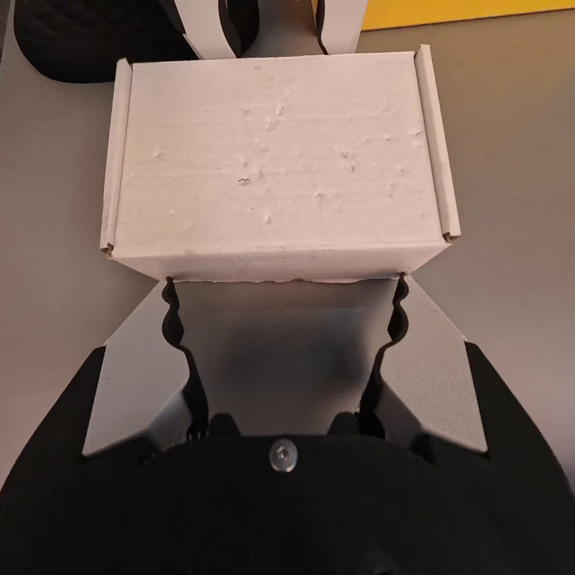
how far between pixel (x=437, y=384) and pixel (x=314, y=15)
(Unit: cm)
about 28.2 centimetres
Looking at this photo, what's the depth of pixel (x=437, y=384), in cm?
about 6.8 centimetres
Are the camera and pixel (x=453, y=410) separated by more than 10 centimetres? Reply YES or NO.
NO
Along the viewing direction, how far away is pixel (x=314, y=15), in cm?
about 19.7 centimetres
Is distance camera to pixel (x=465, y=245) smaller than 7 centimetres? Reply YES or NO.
NO
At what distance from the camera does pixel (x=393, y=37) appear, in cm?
about 19.2 centimetres
